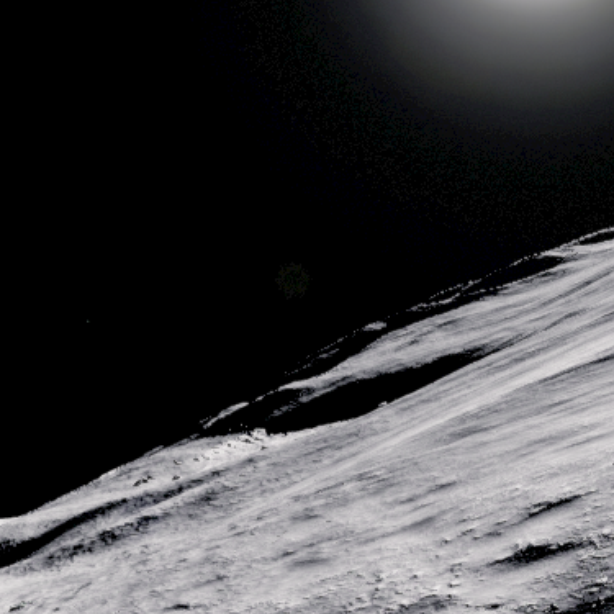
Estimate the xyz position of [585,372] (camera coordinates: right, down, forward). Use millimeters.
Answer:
(8300, 2248, 17332)

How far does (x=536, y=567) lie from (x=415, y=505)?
4.87 meters

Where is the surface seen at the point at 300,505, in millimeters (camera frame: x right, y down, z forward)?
(-205, 5402, 13522)

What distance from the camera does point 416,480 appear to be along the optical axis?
399 inches

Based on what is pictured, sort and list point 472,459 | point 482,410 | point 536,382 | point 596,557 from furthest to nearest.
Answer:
point 536,382 > point 482,410 > point 472,459 > point 596,557

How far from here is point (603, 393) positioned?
40.0ft

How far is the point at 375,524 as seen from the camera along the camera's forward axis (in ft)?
26.1

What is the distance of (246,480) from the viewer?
62142mm

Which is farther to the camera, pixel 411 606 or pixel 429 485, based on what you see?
pixel 429 485

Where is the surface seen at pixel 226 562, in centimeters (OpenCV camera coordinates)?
(-153, 494, 930)

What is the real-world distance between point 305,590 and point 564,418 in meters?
7.35

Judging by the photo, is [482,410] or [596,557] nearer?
[596,557]

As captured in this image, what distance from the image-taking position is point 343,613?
4.16 meters

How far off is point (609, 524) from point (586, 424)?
576 cm

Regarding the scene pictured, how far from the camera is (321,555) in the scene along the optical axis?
7.06 m

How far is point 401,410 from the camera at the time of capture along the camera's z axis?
220 feet

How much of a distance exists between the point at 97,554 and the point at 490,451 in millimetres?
57180

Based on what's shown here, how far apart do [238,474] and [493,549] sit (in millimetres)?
70584

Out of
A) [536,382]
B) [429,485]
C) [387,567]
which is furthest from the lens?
[536,382]

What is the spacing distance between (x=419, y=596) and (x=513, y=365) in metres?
62.5

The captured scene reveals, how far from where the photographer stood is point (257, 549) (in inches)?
371

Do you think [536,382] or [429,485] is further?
[536,382]

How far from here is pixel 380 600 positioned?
164 inches
